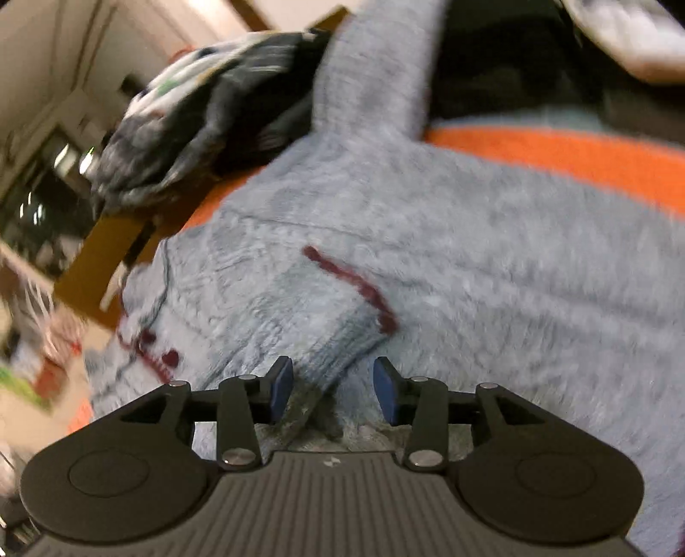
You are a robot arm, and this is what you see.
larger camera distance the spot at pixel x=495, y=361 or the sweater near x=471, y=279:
the sweater near x=471, y=279
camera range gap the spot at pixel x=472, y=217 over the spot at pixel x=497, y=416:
12.0cm
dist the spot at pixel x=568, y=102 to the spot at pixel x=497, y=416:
31.4cm
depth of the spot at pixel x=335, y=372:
14.2cm
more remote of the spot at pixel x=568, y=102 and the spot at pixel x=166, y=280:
the spot at pixel x=166, y=280
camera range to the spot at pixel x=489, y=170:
19.0cm
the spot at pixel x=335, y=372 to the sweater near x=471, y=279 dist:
9.1cm
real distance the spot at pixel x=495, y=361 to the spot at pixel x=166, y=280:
35.5cm
